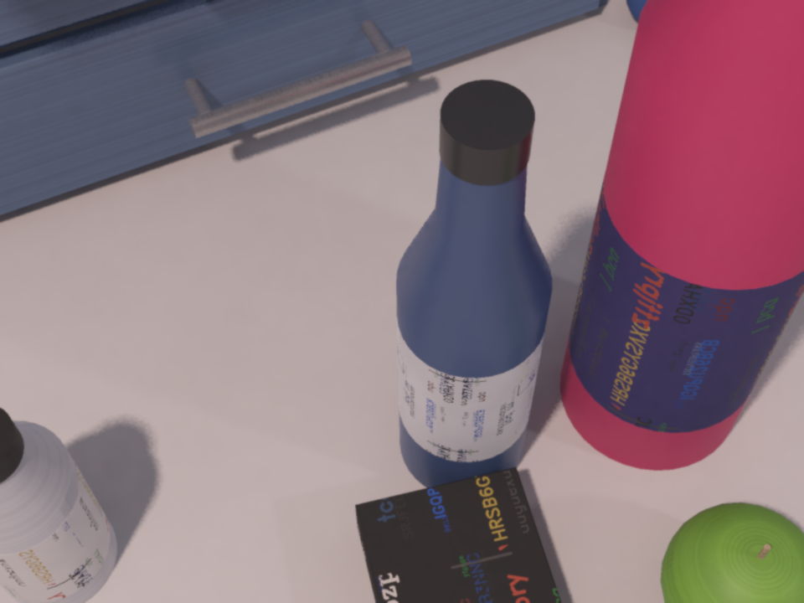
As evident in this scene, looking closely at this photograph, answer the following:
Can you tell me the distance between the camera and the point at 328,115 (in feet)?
2.18

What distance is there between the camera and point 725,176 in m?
0.36

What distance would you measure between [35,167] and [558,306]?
285 millimetres

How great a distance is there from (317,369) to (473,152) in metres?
0.24

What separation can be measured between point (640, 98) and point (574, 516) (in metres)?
0.23

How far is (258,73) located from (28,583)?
0.29 m

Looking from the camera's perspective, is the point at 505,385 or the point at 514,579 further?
the point at 514,579

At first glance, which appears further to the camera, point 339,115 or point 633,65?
point 339,115

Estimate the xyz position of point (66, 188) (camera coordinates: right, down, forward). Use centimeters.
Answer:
(-18.4, -6.2, 61.8)

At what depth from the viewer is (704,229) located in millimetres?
385

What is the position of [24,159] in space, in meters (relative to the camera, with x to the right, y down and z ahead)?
(-0.197, -0.074, 0.588)

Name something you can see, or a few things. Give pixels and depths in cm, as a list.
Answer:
- bottle [472,296]: 40.2 cm

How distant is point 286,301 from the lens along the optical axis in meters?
0.59

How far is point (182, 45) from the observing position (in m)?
0.57

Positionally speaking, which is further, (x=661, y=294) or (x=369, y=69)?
(x=369, y=69)

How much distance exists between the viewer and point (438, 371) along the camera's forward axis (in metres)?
0.44

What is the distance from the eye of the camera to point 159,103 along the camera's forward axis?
1.964 feet

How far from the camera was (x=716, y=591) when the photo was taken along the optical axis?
449mm
